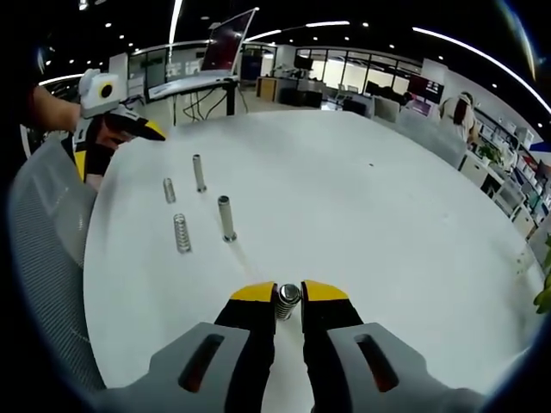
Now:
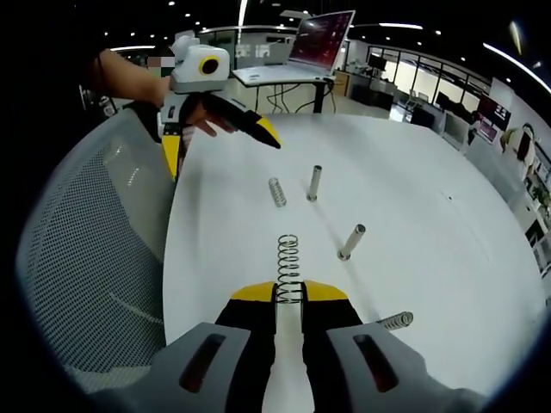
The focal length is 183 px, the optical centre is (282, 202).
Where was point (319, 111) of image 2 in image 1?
[232, 113]
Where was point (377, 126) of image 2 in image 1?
[291, 117]
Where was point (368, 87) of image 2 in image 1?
[295, 88]
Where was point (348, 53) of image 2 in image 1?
[275, 59]
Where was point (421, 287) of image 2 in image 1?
[339, 258]
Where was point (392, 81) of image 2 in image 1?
[320, 79]
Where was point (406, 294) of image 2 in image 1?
[318, 268]
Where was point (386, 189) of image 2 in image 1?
[289, 168]
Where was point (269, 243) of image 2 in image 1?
[159, 236]
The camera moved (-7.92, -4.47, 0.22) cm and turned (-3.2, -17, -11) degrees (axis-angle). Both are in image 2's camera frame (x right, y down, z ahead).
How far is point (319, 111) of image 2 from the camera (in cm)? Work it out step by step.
Match in image 1: (232, 113)
Lens distortion: too large to triangulate
Depth ~ 68.3 cm
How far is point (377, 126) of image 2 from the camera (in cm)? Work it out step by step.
Match in image 1: (291, 117)
Lens distortion: too large to triangulate
Depth ~ 59.1 cm
